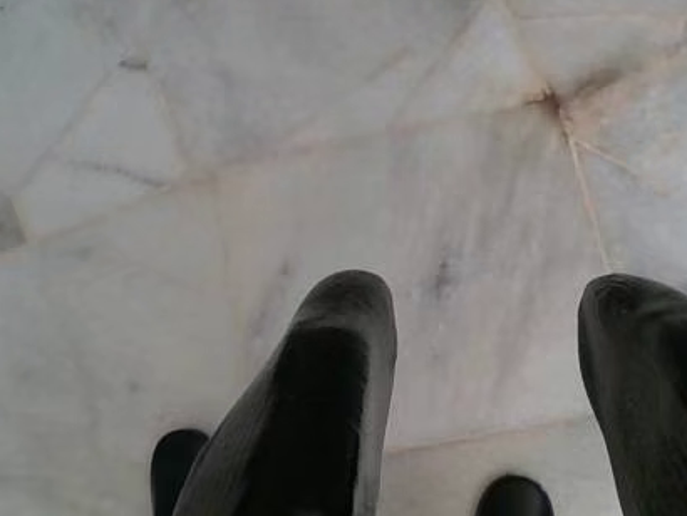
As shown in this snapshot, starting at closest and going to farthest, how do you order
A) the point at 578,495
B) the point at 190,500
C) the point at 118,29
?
the point at 190,500 < the point at 578,495 < the point at 118,29

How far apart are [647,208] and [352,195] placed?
0.30 m

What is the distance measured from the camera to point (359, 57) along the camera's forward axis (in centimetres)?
73.5

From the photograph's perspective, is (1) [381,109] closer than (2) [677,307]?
No

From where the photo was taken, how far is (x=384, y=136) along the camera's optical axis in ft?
2.33

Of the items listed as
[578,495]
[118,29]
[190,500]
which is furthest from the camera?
[118,29]

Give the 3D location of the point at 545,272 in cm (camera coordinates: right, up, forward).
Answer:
(19.9, -1.4, 65.0)

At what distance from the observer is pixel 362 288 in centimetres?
9.3

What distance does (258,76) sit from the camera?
751 millimetres

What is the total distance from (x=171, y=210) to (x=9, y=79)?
284mm

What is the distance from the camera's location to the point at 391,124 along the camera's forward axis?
0.71 metres

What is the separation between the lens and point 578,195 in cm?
66.1

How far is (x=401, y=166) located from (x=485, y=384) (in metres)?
0.24

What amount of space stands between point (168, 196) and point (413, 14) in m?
0.33

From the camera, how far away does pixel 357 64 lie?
733 mm

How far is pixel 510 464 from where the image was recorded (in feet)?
2.04

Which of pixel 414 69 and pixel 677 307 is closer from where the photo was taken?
pixel 677 307

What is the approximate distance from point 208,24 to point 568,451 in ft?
1.98

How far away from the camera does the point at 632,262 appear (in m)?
0.64

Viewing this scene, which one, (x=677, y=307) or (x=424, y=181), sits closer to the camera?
(x=677, y=307)

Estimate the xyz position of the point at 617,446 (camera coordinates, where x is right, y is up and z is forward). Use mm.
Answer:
(36, -25, 85)

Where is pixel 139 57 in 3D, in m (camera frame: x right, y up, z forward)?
(-0.234, 0.231, 0.789)

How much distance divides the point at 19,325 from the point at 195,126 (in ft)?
0.94
